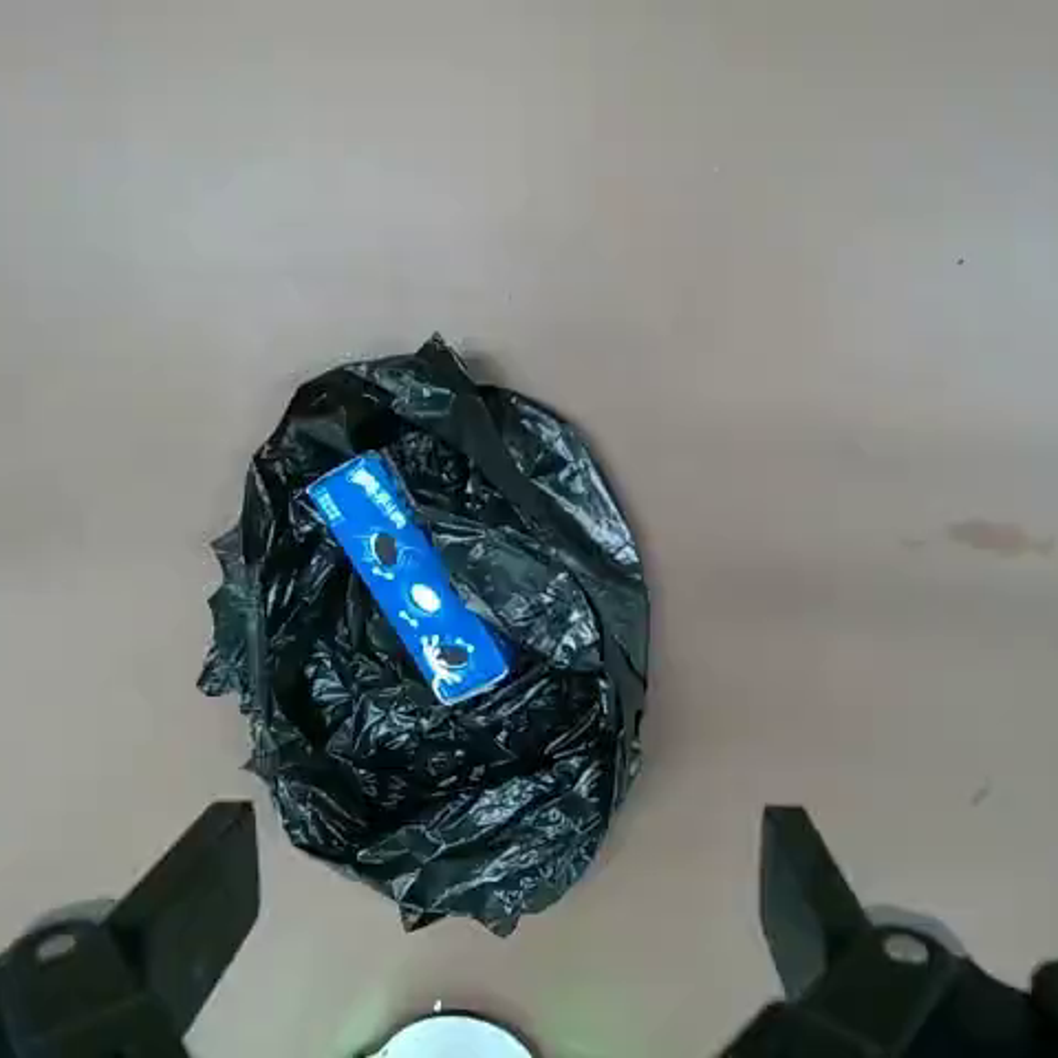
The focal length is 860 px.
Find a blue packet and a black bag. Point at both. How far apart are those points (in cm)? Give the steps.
Blue packet: pixel (408, 576), depth ≈ 56.4 cm
Black bag: pixel (400, 772), depth ≈ 65.4 cm
Gap in the image plane ≈ 15.6 cm
Depth gap = 65.4 - 56.4 = 9.0 cm
Distance = sqrt(gap in the image plane^2 + depth gap^2) = sqrt(15.6^2 + 9.0^2) = 18.0 cm
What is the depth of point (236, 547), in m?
0.589
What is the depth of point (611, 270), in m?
0.574
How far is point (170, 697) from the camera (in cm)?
66.6
